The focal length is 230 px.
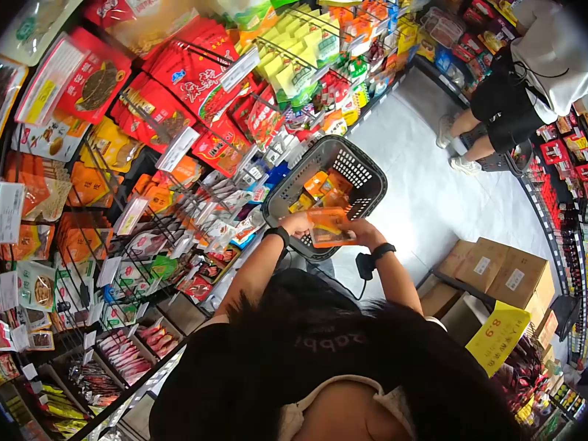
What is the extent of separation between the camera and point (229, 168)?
74.0 centimetres

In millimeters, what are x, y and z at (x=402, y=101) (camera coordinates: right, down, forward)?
(793, -874, 1360)

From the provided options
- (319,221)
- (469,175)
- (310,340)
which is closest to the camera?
(310,340)

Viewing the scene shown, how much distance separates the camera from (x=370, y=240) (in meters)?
0.55

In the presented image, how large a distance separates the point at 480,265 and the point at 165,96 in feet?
4.81

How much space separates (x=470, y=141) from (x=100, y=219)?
6.692 feet

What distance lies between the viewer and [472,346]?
0.56 metres

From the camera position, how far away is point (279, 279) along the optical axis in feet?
1.84

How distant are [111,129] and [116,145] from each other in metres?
0.04

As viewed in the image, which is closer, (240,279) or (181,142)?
(181,142)

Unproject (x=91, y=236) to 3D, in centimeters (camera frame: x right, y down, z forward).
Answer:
(-58.4, 4.1, 45.3)

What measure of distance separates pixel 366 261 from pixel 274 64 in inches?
22.95

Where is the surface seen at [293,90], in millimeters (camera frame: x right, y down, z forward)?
(-1, -389, 598)

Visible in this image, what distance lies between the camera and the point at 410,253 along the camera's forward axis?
1329 millimetres

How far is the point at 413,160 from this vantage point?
1.33 m

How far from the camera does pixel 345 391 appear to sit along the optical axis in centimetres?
15.6

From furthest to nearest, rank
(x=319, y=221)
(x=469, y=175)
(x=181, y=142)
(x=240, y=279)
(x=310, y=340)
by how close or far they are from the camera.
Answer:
(x=469, y=175), (x=319, y=221), (x=240, y=279), (x=181, y=142), (x=310, y=340)

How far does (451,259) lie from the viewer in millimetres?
1192

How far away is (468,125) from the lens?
95.6 cm

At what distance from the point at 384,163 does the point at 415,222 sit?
17.15 inches

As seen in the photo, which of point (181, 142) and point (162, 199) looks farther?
point (162, 199)

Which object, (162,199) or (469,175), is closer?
(162,199)

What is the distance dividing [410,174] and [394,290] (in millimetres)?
1157
